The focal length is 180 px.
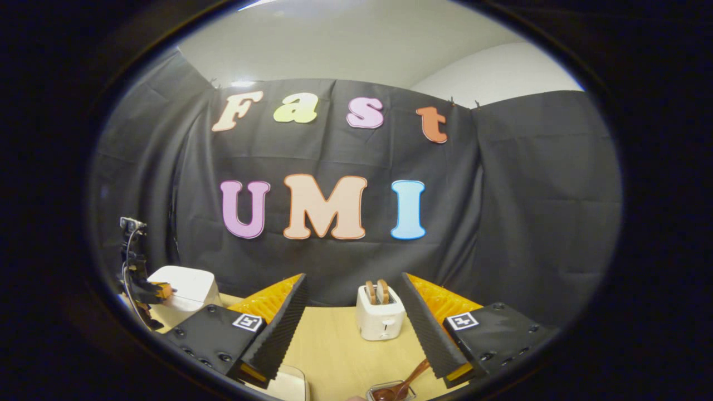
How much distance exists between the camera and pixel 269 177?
0.70 metres

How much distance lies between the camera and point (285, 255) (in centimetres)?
71.6

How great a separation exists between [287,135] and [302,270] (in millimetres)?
701

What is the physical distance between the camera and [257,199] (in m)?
0.69

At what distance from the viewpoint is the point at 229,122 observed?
2.141ft

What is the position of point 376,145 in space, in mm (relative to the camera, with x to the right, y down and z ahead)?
(95, -335, 830)

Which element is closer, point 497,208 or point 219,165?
point 219,165

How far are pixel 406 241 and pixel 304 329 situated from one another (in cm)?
62.1

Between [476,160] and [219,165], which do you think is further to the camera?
[476,160]

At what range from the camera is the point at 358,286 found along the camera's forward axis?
0.76m

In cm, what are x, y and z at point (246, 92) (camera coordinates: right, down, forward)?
(-64.0, -74.0, 67.2)

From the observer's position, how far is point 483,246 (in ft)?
2.66

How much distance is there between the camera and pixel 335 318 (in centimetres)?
57.2

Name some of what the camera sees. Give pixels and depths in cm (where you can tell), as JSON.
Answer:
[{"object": "small holder", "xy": [390, 392]}, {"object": "white toaster", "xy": [380, 314], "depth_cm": 41.8}, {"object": "brown wooden spoon", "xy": [412, 376]}, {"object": "wooden table", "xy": [334, 351]}, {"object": "cooker", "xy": [191, 287]}]

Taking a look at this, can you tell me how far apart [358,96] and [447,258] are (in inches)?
44.24

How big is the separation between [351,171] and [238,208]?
54.9 centimetres

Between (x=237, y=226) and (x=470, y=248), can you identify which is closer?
(x=237, y=226)

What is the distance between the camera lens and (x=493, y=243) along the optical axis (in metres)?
0.76
